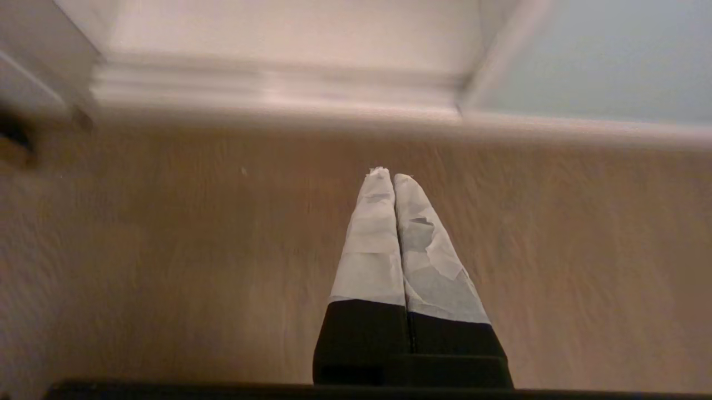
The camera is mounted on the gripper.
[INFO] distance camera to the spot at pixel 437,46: 78 centimeters.
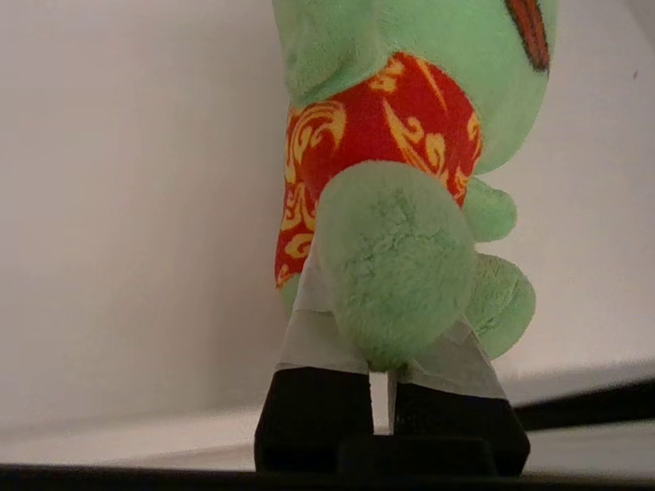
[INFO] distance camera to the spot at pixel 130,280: 18 centimeters.
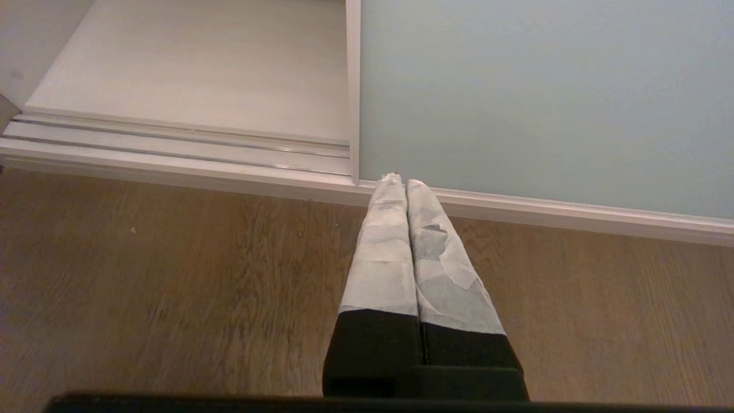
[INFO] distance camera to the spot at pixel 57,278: 70 centimeters.
